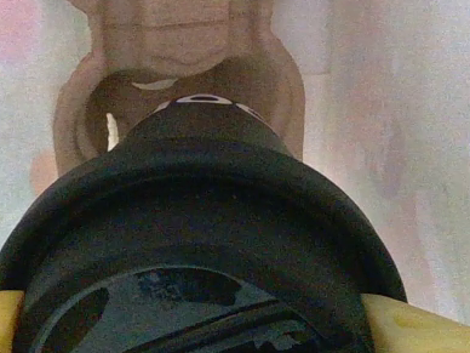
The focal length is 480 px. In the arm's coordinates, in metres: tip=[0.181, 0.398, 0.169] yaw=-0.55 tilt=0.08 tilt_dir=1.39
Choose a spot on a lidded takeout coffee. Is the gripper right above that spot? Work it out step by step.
Lidded takeout coffee: at (196, 212)
Where the gripper would land: (194, 322)
Error right in the picture ≈ 0.000 m
Error up in the picture ≈ 0.027 m
Picture right, in the arm's axes = (cos(yaw), sin(yaw)) = (cos(-0.55), sin(-0.55)) = (0.853, -0.523)
Picture up, in the arm's axes = (-sin(yaw), cos(yaw)) = (0.523, 0.853)
Move = error right · picture right + error up · picture up = 0.000 · (0.853, -0.523) + 0.027 · (0.523, 0.853) = (0.014, 0.023) m
Goal = tip + move = (0.181, 0.398) + (0.014, 0.023) = (0.195, 0.421) m
Distance to move = √(0.014² + 0.023²) = 0.027 m
Lined up (within 0.02 m)? 0.027 ≥ 0.02, so no
